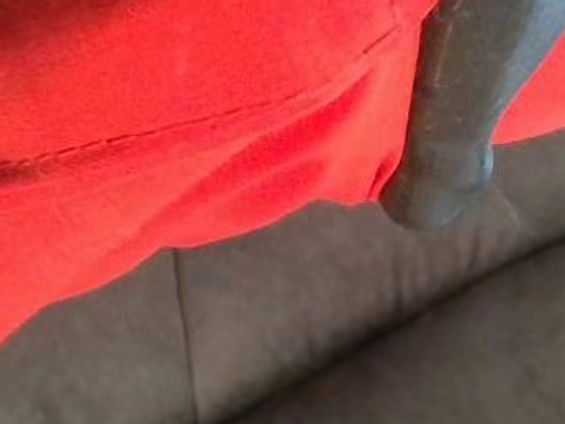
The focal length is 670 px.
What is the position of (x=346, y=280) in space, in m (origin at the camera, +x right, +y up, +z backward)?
(0.058, -0.062, -0.598)

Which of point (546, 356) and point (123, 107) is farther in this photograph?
point (546, 356)

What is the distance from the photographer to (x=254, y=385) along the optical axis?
589mm

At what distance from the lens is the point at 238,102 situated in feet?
0.192

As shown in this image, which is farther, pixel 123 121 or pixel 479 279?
pixel 479 279

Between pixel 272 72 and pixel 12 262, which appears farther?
pixel 12 262

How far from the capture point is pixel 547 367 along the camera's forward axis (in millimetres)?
557

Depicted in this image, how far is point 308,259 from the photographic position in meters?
0.594

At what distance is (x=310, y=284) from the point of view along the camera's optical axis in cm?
59.4

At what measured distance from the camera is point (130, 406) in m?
0.574

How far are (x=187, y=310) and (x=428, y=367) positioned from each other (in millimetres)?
214

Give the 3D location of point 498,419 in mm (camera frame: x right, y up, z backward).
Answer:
(177, -170, -539)

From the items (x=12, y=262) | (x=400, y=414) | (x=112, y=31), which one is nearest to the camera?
(x=112, y=31)

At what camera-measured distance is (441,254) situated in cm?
61.4

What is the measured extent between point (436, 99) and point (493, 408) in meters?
0.529

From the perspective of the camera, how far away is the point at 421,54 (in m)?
0.066

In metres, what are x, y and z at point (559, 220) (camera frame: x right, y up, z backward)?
(0.264, -0.008, -0.622)

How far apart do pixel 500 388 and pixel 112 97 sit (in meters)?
0.554

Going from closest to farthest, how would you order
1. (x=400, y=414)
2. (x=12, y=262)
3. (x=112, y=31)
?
1. (x=112, y=31)
2. (x=12, y=262)
3. (x=400, y=414)

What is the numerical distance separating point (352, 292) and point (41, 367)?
0.272 m

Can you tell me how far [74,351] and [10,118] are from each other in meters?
0.544

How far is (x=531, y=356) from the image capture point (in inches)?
22.11

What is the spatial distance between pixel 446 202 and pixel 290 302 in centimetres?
50.3
